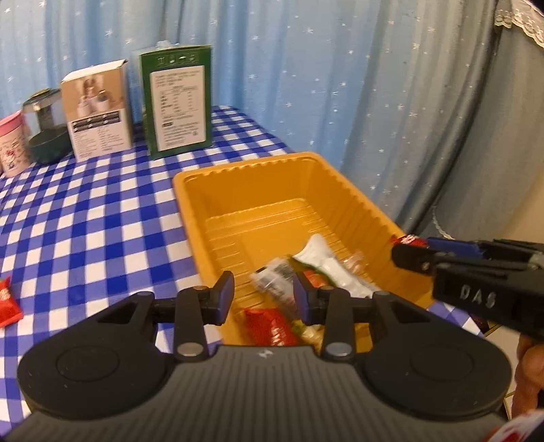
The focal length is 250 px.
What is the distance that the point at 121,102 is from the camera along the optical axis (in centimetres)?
40.1

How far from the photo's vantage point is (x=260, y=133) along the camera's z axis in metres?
0.546

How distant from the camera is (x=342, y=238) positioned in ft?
1.055

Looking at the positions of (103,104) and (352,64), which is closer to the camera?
(103,104)

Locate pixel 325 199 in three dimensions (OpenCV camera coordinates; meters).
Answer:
(0.084, -0.022, 0.345)

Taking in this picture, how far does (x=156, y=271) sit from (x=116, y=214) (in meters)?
0.126

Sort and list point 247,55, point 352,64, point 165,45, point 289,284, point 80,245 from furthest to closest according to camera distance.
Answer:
point 352,64 > point 247,55 > point 165,45 > point 80,245 > point 289,284

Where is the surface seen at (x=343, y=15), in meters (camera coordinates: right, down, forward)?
(0.249, -0.636, 0.596)

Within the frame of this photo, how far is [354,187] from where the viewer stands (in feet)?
1.017

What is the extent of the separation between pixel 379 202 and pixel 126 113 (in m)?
1.047

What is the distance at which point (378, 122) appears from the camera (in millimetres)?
841

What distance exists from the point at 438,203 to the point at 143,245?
4.069ft

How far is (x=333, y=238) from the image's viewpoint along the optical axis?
0.327 m

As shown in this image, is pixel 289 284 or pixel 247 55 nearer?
pixel 289 284

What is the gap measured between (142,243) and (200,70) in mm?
299

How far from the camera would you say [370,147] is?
0.912m

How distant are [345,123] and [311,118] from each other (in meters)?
0.162

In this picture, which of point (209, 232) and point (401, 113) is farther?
point (401, 113)

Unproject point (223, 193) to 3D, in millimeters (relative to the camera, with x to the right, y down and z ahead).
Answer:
(-54, -28, 326)

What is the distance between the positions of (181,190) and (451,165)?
3.937 ft

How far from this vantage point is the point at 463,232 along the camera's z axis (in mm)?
865

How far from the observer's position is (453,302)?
9.8 centimetres

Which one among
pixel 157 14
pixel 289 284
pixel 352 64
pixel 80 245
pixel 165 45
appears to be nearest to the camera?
pixel 289 284
